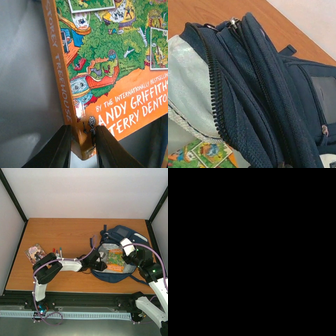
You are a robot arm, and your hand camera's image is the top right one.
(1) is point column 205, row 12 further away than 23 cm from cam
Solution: yes
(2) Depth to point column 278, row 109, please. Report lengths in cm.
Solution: Somewhere near 11.1 cm.
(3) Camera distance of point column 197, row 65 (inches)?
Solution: Depth: 4.8 in.
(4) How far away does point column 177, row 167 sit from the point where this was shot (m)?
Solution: 0.303 m or so.
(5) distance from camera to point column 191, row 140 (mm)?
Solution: Maybe 336 mm.
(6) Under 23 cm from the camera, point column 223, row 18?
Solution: no
